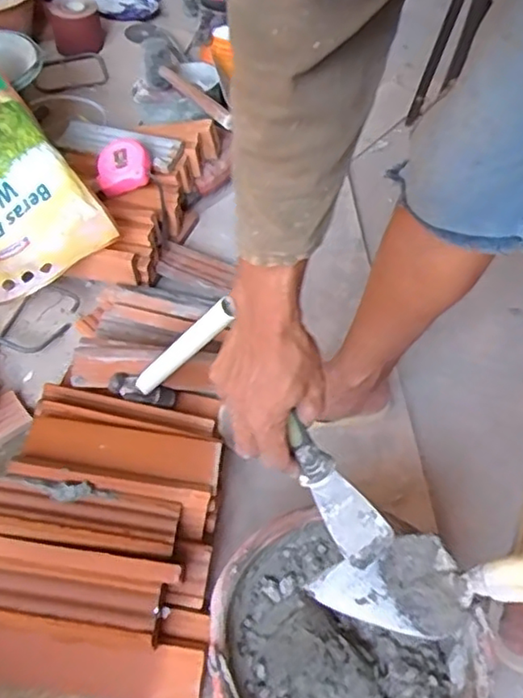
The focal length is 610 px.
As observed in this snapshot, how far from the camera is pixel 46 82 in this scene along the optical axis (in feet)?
3.898

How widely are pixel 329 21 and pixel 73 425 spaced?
56.5 centimetres

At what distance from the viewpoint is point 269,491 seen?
801 millimetres

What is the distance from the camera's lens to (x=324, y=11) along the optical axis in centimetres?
33.3

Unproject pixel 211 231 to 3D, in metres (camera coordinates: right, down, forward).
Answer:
(-0.089, -0.205, 1.041)

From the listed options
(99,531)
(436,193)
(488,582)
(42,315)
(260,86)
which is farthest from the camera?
(42,315)

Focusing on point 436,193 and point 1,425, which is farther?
point 1,425

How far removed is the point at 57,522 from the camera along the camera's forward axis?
64.6 cm

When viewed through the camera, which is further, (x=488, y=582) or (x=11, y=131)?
(x=11, y=131)

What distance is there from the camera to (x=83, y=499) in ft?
2.204

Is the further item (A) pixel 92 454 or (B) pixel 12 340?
(B) pixel 12 340

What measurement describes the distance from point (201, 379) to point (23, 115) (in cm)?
47.5

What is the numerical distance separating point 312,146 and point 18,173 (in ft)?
2.021

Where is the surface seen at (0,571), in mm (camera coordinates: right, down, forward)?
(-264, 223, 629)

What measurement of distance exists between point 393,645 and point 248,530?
224mm

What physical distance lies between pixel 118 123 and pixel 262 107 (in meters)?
0.967

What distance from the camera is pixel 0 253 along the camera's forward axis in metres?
0.860

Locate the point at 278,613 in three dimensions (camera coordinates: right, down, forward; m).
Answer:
(0.014, 0.247, 0.606)

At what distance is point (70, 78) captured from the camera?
1.231 metres

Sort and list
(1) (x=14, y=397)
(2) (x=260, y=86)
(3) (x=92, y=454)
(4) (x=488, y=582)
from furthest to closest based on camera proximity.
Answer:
(1) (x=14, y=397) → (3) (x=92, y=454) → (4) (x=488, y=582) → (2) (x=260, y=86)

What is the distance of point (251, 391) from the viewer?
0.473 metres

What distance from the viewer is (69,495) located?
0.669 meters

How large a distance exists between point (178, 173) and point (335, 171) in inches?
25.39
